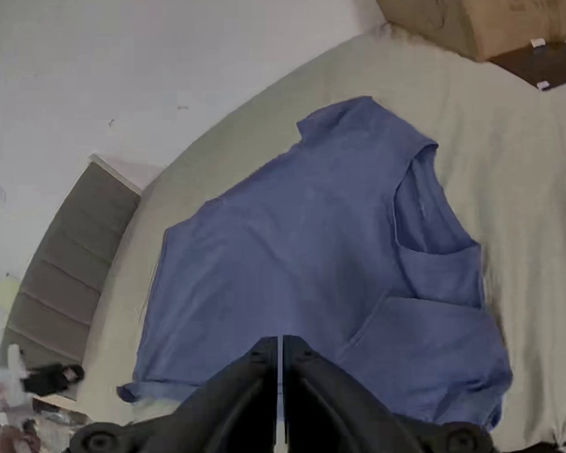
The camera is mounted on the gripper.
Q: How far from the camera would you say point (232, 288) is? In metres, please.
A: About 0.417 metres.
Q: If I'm looking through this camera, how far away is point (378, 64)? In metres, please.
A: Maybe 0.559 metres.
Q: closer to camera: point (174, 119) or point (452, 110)?
A: Closer: point (452, 110)
Q: How distant is point (343, 247) from point (378, 64)? In metres, please.
A: Best guess: 0.537 metres.
Q: Could you estimate how far point (379, 33) is from the camera? In metres, please.
A: That's 0.692 metres.
Q: What's the distance to point (343, 247) from the camera position? In metres, please.
A: Roughly 0.333 metres.
Q: Could you work out the distance between point (232, 288) and point (200, 42)? In metres, please.
A: Approximately 0.953 metres.
